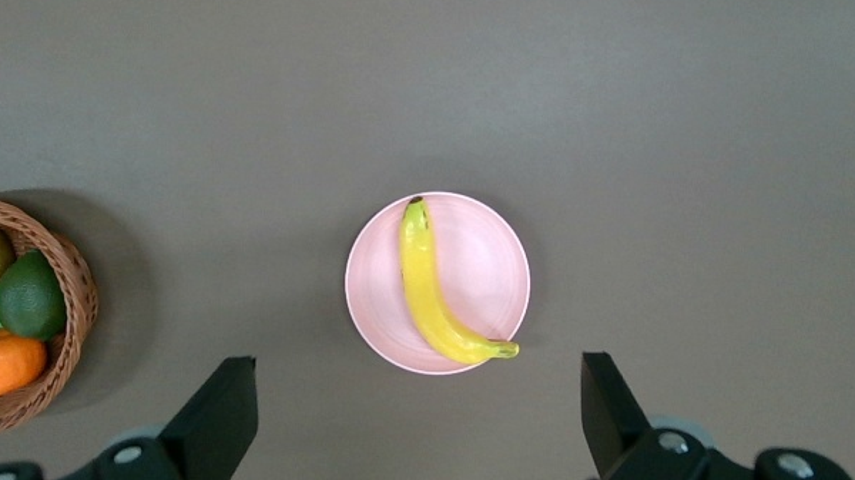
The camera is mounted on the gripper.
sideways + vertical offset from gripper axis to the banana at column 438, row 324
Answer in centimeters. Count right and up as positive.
[-0.3, -15.4]
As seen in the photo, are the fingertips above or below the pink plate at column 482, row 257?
below
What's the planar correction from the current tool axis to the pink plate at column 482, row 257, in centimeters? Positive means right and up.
[4.4, -9.3]
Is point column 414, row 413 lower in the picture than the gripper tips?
yes
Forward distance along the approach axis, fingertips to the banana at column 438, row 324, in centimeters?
39.5
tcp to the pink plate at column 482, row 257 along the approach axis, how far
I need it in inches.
16.9
